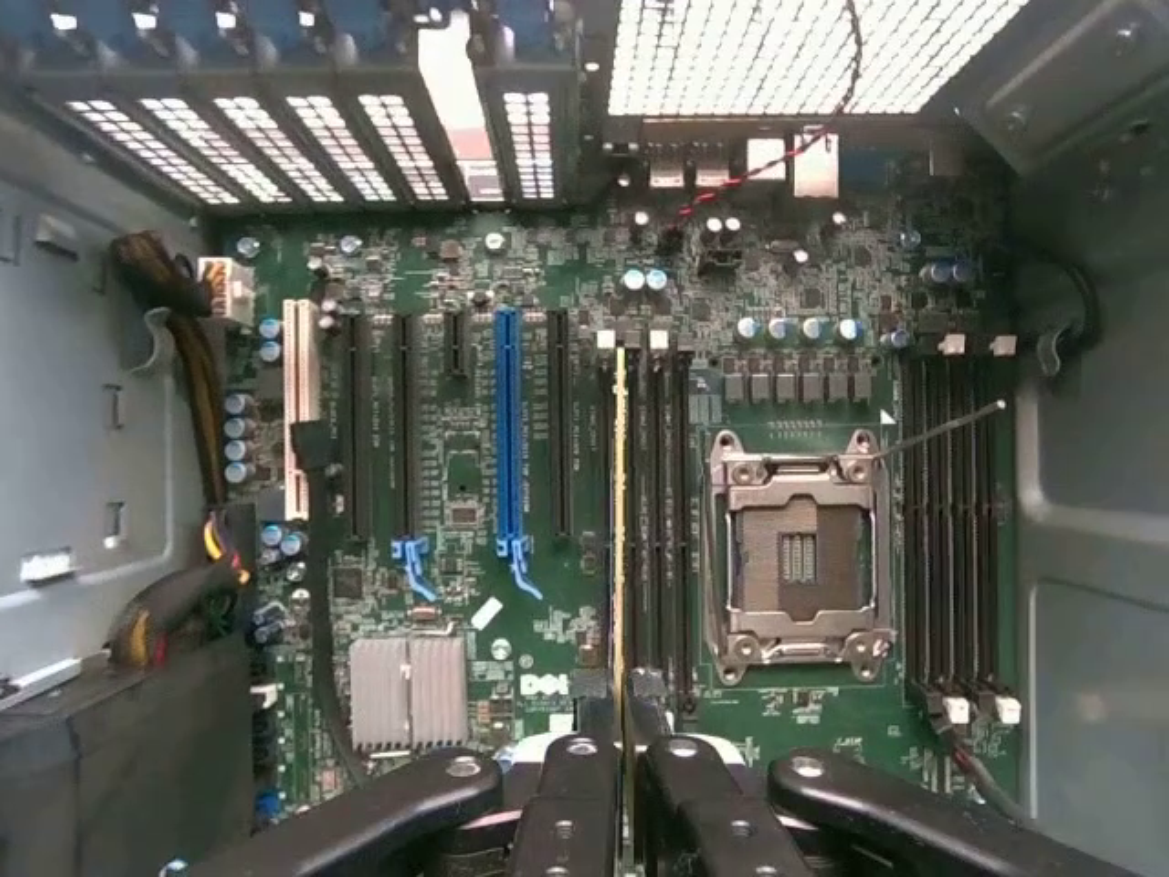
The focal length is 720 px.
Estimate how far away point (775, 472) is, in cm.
29.2
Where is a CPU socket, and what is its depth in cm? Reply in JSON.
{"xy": [797, 589], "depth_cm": 29.1}
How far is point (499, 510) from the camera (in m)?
0.28
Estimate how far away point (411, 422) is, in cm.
28.3
